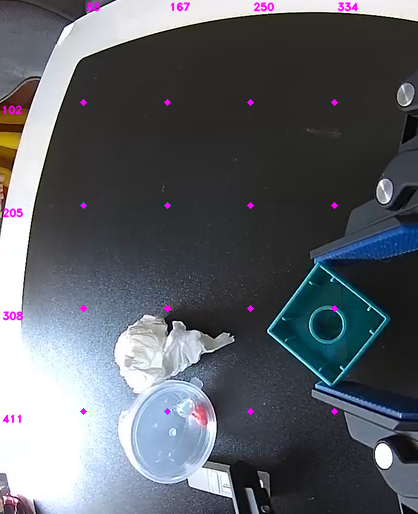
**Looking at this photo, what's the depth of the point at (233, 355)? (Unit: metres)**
0.183

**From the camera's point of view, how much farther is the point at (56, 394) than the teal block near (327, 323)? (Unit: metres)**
0.185

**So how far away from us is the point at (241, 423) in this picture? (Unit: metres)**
0.177

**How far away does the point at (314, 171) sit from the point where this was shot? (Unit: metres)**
0.164

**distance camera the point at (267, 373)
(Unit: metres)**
0.171

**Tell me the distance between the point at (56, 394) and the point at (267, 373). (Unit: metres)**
0.234

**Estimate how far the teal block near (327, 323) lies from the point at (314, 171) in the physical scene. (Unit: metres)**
0.090

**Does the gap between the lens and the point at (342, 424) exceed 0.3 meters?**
No

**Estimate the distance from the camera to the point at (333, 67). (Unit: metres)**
0.160

